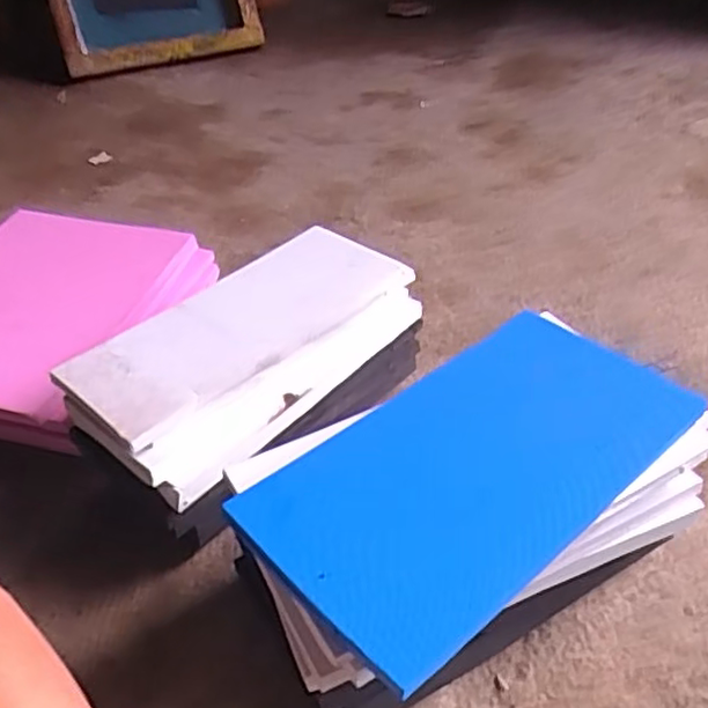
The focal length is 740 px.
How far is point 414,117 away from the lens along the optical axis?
121.1 centimetres

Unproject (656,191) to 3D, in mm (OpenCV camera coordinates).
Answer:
(409, -220, 1001)

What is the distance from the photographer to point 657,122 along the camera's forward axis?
1.18m

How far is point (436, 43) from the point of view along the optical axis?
1434 mm

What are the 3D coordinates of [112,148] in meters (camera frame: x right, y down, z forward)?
(-0.380, -0.324, 1.167)

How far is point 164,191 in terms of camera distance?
1.05 meters

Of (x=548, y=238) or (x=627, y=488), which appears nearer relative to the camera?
(x=627, y=488)

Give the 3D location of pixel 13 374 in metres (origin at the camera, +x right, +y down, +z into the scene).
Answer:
(-0.311, 0.018, 0.676)

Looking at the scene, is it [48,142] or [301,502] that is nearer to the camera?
[301,502]

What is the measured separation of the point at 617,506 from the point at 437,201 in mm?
619

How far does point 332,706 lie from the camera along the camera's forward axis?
1.421 ft

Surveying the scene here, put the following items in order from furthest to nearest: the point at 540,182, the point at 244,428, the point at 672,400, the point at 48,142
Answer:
the point at 48,142
the point at 540,182
the point at 244,428
the point at 672,400

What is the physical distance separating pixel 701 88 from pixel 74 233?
1037 mm

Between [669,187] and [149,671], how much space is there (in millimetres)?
877

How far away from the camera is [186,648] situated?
53.4 centimetres

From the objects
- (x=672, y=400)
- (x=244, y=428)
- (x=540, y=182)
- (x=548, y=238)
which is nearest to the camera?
(x=672, y=400)

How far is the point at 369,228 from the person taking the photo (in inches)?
37.64

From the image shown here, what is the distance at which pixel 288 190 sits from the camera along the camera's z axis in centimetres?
102.7

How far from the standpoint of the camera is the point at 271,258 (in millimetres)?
684

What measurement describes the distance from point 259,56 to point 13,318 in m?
0.90

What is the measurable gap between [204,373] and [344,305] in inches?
5.36

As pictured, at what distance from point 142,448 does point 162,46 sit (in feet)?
3.55
